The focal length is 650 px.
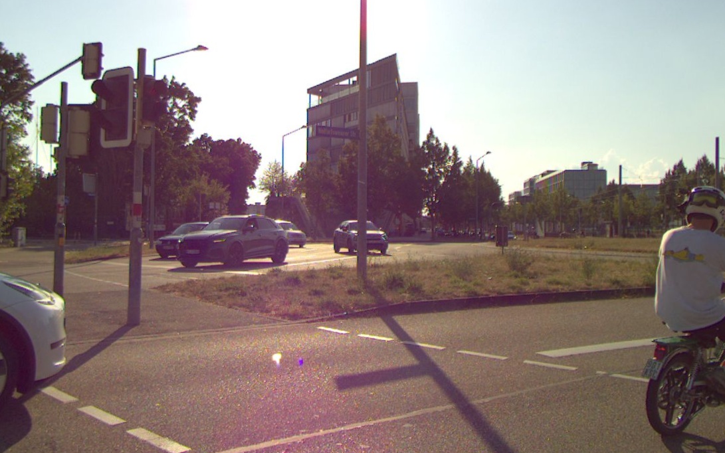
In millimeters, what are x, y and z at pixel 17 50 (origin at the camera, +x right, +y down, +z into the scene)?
(-37121, -18246, 66498)

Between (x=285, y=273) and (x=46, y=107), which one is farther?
(x=285, y=273)

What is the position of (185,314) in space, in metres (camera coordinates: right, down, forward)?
(-2.38, 1.14, 8.59)

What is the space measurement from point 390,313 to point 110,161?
56496 mm

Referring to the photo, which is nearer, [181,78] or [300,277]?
[300,277]

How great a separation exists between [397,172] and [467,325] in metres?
62.7

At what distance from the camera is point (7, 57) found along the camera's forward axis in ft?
211

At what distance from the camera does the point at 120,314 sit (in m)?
8.31

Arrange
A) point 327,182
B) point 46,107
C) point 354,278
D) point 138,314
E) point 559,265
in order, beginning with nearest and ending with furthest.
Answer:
1. point 138,314
2. point 46,107
3. point 354,278
4. point 559,265
5. point 327,182

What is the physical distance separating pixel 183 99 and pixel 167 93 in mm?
1756

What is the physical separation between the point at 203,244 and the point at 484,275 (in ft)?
32.6

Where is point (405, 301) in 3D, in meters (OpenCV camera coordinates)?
(0.63, 1.11, 10.20)

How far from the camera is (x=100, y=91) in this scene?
810cm

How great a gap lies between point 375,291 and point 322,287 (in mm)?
1270

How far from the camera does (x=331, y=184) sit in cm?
6529

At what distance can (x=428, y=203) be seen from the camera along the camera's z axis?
256ft

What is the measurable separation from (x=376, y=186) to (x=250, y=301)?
58.3 m

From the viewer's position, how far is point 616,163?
79.3 meters

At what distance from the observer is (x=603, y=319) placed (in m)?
9.49

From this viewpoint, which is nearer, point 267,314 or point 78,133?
point 267,314

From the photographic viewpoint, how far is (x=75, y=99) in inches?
419

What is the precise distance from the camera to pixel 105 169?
5983cm

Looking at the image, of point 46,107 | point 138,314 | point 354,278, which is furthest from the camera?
point 354,278
